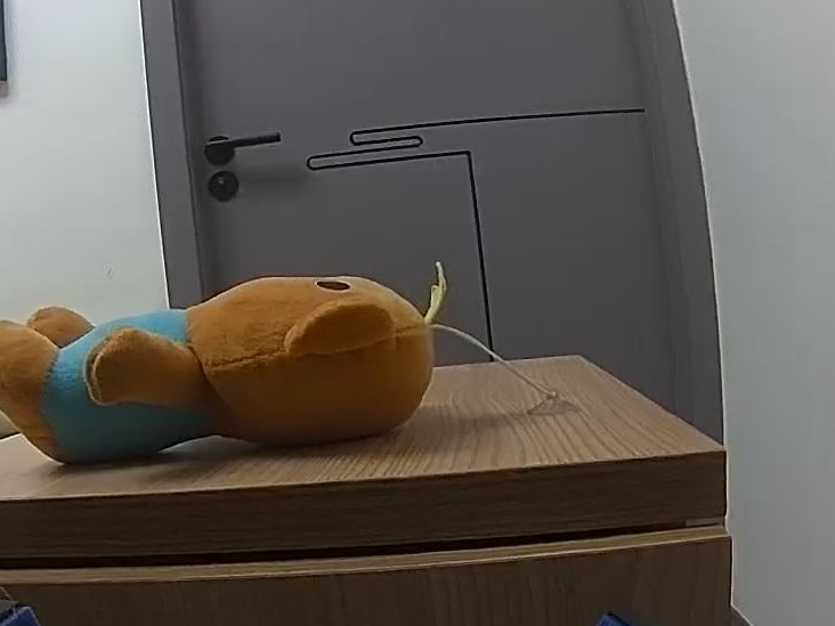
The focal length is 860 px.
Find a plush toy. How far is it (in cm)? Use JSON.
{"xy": [280, 360], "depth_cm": 33.9}
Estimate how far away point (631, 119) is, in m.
1.398
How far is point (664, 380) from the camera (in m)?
1.456
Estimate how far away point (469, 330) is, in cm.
147.8
